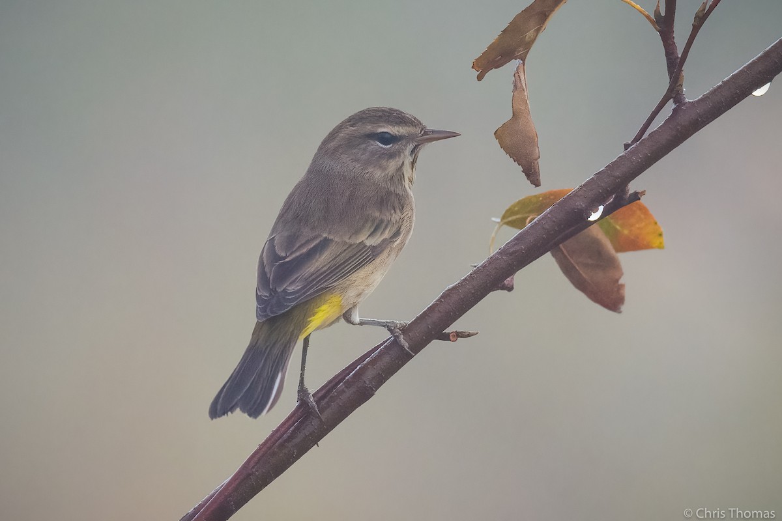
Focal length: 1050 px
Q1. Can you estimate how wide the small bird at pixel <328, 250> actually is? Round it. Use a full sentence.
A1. The width of the small bird at pixel <328, 250> is 5 cm.

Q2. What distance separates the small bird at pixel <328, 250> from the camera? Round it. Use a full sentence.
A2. The range from the camera to the small bird at pixel <328, 250> is 33 cm.

